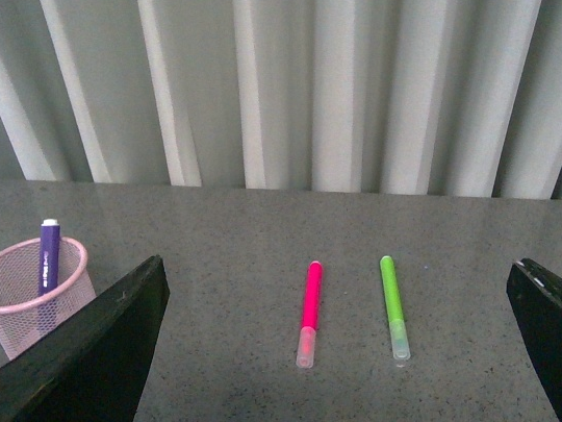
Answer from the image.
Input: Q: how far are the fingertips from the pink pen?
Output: Around 35.0 centimeters to the pink pen.
